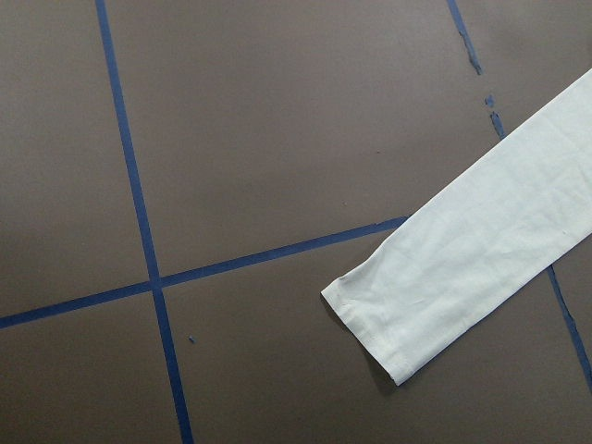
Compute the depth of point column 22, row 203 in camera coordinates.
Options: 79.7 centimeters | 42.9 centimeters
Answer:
42.9 centimeters
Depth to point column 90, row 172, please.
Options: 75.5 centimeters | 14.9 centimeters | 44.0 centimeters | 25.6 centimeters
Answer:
44.0 centimeters
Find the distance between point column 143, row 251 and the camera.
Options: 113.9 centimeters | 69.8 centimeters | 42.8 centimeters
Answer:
42.8 centimeters
